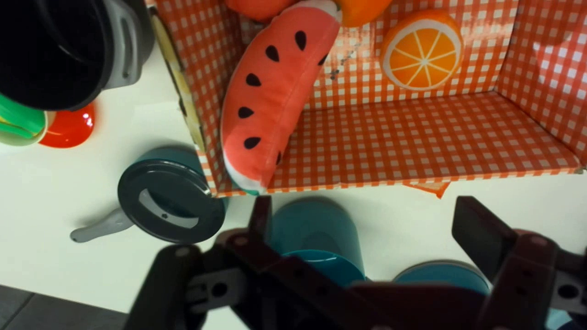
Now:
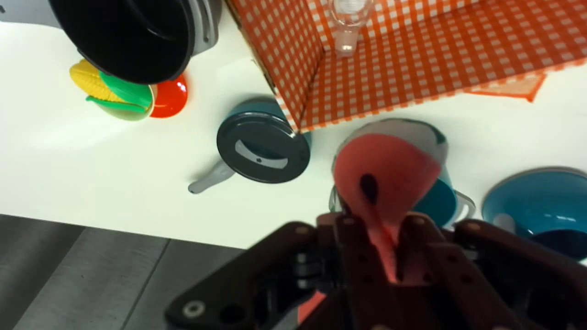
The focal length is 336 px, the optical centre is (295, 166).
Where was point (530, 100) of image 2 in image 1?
[439, 196]
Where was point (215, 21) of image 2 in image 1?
[140, 58]
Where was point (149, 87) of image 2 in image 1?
[44, 111]
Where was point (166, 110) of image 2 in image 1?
[62, 139]
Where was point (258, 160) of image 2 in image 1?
[164, 216]
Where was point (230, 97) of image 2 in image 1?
[144, 139]
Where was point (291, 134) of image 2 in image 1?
[206, 191]
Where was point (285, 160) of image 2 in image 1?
[195, 220]
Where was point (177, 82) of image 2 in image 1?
[82, 112]
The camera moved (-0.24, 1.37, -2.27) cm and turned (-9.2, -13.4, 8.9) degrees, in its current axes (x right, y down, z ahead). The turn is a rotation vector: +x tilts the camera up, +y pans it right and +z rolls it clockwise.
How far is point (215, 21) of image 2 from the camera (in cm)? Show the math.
Same point in image 1: (140, 58)
Lens distortion: small
Corrected for the turn = (140, 58) rotated by (9.2, 13.4, -8.9) degrees = (203, 26)
Shift in x = 203 - 215 = -12 px
Pixels from centre = 203 - 295 = -92 px
Depth = (focal length · move right - pixels from centre · move ahead) / shift = (336 · (-0.24) - (-92) · (-2.27)) / (-12) = (-80.64 - 208.84) / (-12) = -289.48 / (-12) = 24.1 cm
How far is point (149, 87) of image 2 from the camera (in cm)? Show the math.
Same point in image 1: (44, 111)
Lens distortion: small
Corrected for the turn = (44, 111) rotated by (9.2, 13.4, -8.9) degrees = (136, 95)
Shift in x = 136 - 149 = -13 px
Pixels from centre = 136 - 295 = -159 px
Depth = (focal length · move right - pixels from centre · move ahead) / shift = (336 · (-0.24) - (-159) · (-2.27)) / (-13) = (-80.64 - 360.93) / (-13) = -441.57 / (-13) = 34.0 cm
